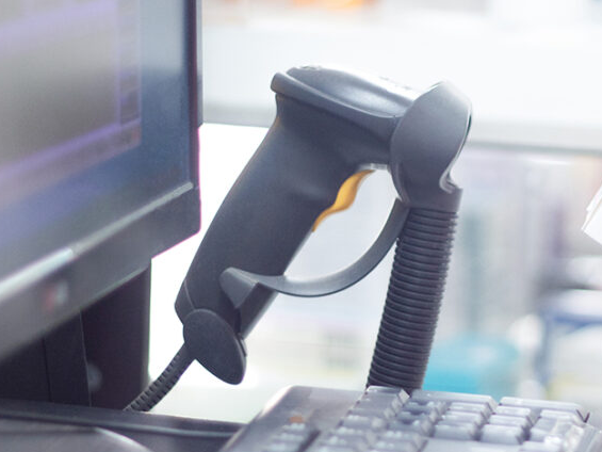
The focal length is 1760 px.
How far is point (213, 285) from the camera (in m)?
0.898
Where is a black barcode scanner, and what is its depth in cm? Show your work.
Location: (315, 189)
Opposite edges: (149, 406), (443, 83)
Apparent span = sqrt((443 - 149)^2 + (406 - 83)^2) = 437 px
Physical span: about 22.2 cm
Distance = focal length * physical span / apparent span = 1760 * 22.2 / 437 = 89.4 cm
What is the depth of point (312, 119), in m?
0.890
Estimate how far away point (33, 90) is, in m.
0.777
